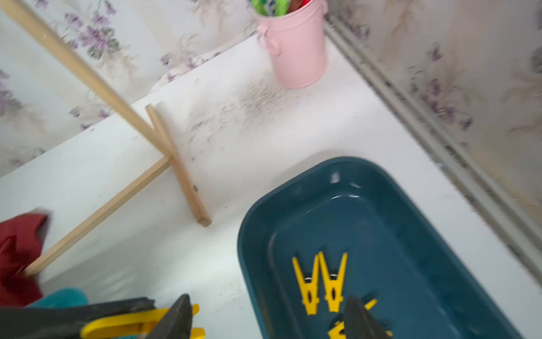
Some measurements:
**Distance, the point at <32, 204> to the point at <482, 193>, in cm?**
About 74.6 cm.

**Less than 22 cm from the camera: is that where the point at <22, 127> is?**
No

**Distance of the point at <32, 204> from the lens, in cm?**
The camera is 45.3 cm from the point at <32, 204>.

**At what distance from the camera does the point at <516, 26> appear, in cm?**
About 22.5 cm.

**What's the depth of the point at <482, 193> in this frame, in cm?**
About 28.4 cm from the camera.

**Can you tell how far the point at <465, 325> is from the camera, in cm?**
Estimated at 20.1 cm.

**the point at <529, 77> vs the point at <39, 315>, which is further away**
The point at <529, 77>, by depth.

